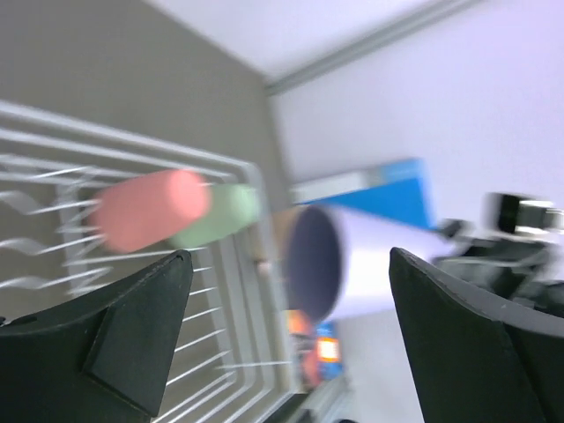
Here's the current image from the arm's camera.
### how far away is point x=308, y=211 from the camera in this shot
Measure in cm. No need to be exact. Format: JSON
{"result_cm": 27}

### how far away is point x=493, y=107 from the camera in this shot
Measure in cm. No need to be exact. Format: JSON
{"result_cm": 70}

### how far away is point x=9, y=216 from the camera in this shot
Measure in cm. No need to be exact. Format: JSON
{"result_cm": 31}

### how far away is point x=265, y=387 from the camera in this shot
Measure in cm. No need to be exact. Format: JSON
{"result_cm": 57}

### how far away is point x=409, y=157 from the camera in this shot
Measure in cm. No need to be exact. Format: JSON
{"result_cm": 77}

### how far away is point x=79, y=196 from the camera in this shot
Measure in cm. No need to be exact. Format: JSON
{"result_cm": 37}

